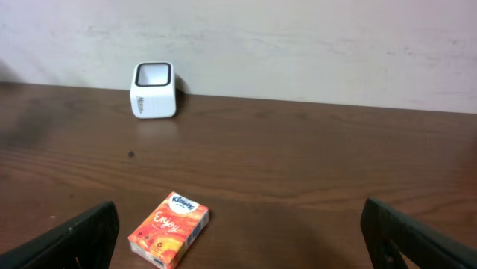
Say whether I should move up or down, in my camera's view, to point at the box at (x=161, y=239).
Shift down.
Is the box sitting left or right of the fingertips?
Going by the photo, left.
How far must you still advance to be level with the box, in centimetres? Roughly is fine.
Approx. 10 cm.
